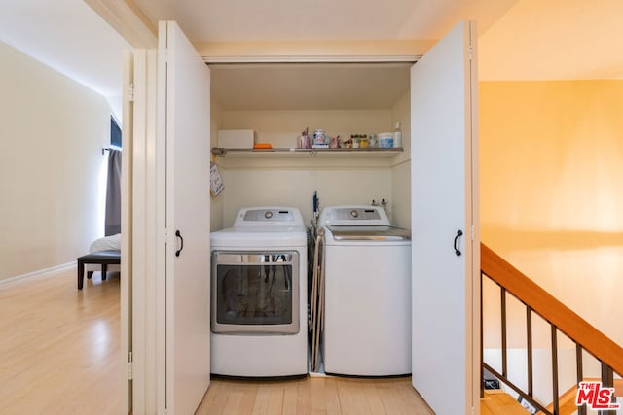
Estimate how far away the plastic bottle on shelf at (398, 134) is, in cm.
224.0
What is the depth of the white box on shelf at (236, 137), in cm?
237.5
